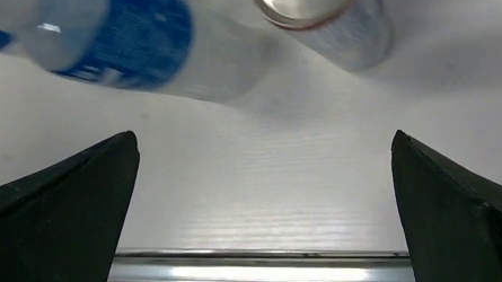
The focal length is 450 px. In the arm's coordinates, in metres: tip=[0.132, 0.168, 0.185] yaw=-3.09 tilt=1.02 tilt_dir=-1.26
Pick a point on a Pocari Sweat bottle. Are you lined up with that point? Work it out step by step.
Pocari Sweat bottle: pixel (90, 17)
Going straight down, the gripper lands at: (369, 139)
Error right in the picture ≈ -0.088 m
Error up in the picture ≈ 0.056 m
Picture right, in the arm's axes = (cos(yaw), sin(yaw)) = (cos(-3.09), sin(-3.09)) = (-0.999, -0.052)
Picture up, in the arm's axes = (-sin(yaw), cos(yaw)) = (0.052, -0.999)
Move = error right × picture right + error up × picture up = -0.088 × (-0.999, -0.052) + 0.056 × (0.052, -0.999) = (0.091, -0.051) m
Goal = tip + move = (0.132, 0.168) + (0.091, -0.051) = (0.223, 0.117) m
Length of the move = √(0.091² + (-0.051)²) = 0.104 m
Lined up (within 0.02 m)? 0.104 ≥ 0.02, so no
